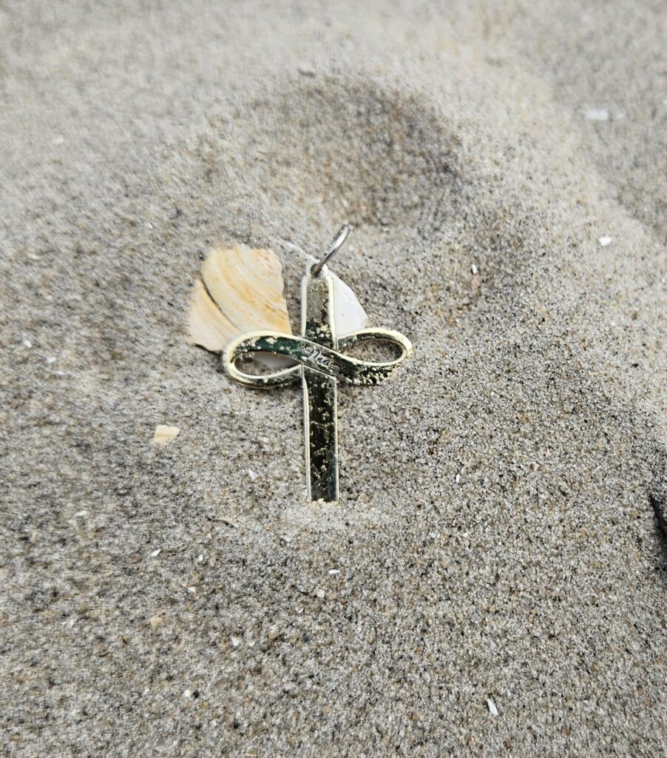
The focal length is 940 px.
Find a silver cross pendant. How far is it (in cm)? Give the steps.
Location: (318, 369)
Endpoints: (318, 499), (341, 230)
Size in pixels = sqrt((341 - 318)**2 + (499 - 230)**2) = 270 px
Actual size ~ 3.7 cm
Depth = focal length * actual size / size in pixels = 940 * 3.7 / 270 = 12.9 cm
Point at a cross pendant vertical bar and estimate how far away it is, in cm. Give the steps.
Location: (319, 391)
Endpoints: (317, 276), (322, 499)
Size in pixels = sqrt((322 - 317)**2 + (499 - 276)**2) = 223 px
Actual size ~ 3.0 cm
Depth = focal length * actual size / size in pixels = 940 * 3.0 / 223 = 12.6 cm
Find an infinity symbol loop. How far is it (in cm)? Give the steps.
Location: (313, 357)
Endpoints: (222, 359), (410, 353)
Size in pixels = sqrt((410 - 222)**2 + (359 - 353)**2) = 188 px
Actual size ~ 2.6 cm
Depth = focal length * actual size / size in pixels = 940 * 2.6 / 188 = 13.0 cm
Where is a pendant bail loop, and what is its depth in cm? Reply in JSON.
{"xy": [331, 249], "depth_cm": 13.1}
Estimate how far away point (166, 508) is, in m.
0.121
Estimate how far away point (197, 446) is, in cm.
12.4
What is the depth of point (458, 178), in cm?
14.1
